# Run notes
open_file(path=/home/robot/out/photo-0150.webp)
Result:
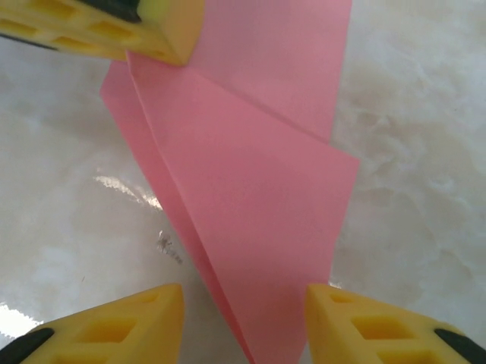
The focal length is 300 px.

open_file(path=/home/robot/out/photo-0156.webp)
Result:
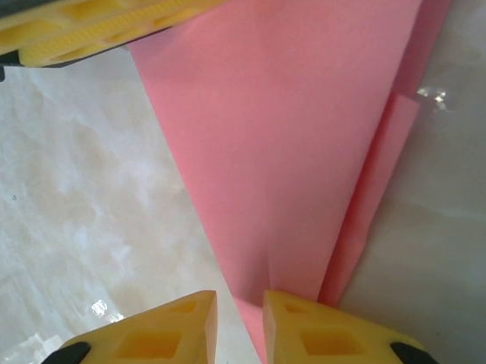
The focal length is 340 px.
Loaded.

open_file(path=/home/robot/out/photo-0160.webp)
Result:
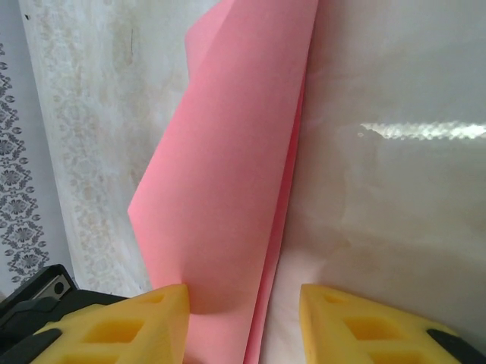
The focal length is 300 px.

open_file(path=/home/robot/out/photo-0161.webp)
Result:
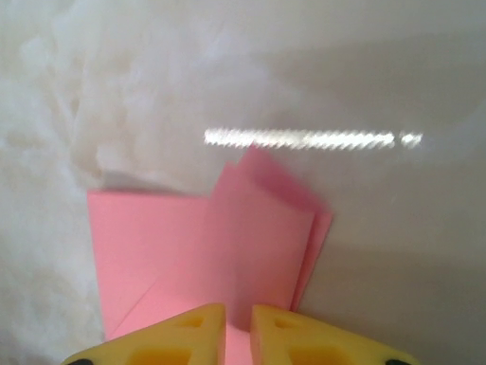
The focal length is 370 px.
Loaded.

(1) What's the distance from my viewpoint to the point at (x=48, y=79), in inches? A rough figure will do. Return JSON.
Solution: {"answer_in": 4}
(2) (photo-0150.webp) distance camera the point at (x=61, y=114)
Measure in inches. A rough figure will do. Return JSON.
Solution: {"answer_in": 4}
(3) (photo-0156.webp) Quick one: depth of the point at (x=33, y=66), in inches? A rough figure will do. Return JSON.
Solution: {"answer_in": 3}
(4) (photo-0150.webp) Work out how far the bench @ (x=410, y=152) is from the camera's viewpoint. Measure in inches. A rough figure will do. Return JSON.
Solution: {"answer_in": 5}
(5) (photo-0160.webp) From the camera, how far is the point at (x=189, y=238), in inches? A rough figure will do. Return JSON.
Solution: {"answer_in": 4}
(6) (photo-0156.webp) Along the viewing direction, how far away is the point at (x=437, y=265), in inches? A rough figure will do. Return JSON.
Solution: {"answer_in": 3}
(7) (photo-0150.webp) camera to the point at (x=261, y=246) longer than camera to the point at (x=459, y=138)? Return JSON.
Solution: {"answer": false}
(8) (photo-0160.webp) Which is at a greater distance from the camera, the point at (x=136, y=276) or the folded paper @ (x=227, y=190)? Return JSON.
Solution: {"answer": "point at (x=136, y=276)"}
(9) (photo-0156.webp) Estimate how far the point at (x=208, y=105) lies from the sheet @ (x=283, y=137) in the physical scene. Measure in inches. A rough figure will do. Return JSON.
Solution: {"answer_in": 1}
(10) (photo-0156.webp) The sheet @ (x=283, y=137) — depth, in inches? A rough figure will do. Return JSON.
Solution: {"answer_in": 3}
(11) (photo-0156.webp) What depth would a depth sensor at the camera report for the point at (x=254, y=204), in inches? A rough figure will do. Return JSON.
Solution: {"answer_in": 4}
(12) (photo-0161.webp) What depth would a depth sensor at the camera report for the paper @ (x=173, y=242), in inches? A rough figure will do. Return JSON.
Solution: {"answer_in": 4}
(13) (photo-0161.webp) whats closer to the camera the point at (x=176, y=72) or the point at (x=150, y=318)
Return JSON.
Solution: {"answer": "point at (x=176, y=72)"}
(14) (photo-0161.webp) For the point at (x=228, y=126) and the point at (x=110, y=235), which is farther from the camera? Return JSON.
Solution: {"answer": "point at (x=110, y=235)"}
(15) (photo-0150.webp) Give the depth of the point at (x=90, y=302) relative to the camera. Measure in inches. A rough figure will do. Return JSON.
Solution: {"answer_in": 4}
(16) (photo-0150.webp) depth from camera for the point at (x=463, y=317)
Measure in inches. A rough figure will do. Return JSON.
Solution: {"answer_in": 5}
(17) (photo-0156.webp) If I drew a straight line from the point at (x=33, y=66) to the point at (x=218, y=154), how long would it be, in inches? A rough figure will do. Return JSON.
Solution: {"answer_in": 2}
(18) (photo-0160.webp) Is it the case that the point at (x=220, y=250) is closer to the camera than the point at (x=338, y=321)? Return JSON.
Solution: {"answer": false}
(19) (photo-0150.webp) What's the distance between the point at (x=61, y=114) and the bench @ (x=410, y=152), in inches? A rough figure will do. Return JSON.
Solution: {"answer_in": 6}
